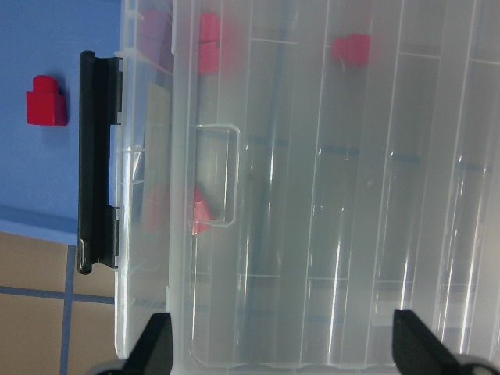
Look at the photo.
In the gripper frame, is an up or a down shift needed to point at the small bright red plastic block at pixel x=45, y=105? up
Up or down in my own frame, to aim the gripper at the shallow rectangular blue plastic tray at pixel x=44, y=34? up
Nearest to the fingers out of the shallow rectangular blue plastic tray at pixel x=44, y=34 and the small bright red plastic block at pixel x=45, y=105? the small bright red plastic block
